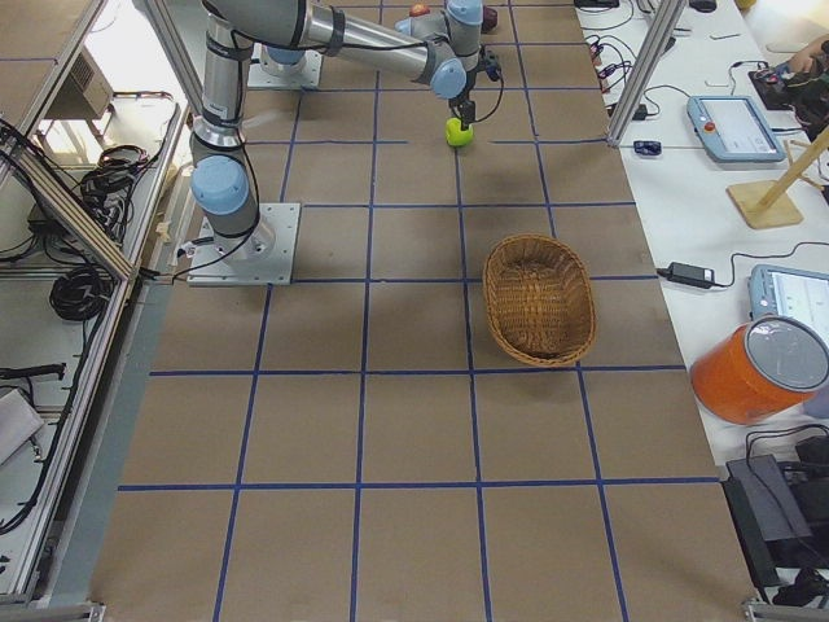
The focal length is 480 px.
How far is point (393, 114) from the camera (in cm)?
148.7
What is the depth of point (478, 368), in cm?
106.5
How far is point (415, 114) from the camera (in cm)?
148.9
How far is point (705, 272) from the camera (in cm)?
124.9
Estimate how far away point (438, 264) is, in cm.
121.0
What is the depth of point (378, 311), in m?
1.143
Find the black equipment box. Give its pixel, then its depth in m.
(780, 508), 0.902 m
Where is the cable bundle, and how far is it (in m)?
(80, 293), 1.984 m
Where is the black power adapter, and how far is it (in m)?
(675, 271), 1.261 m
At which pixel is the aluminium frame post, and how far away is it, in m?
(657, 42), 1.133 m
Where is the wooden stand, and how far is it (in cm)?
(768, 202), 136.2 cm
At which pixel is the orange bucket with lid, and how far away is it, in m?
(762, 368), 0.917 m
